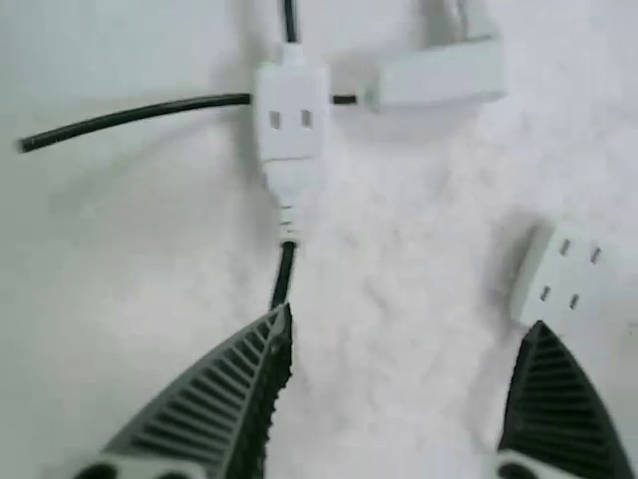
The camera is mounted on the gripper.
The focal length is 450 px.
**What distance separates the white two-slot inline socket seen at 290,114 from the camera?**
17.1 centimetres

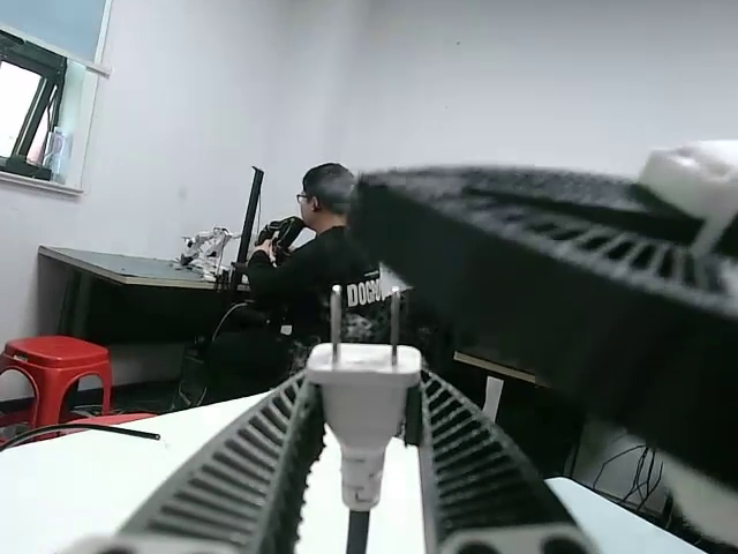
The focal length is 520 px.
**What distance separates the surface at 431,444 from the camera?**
9.8 centimetres

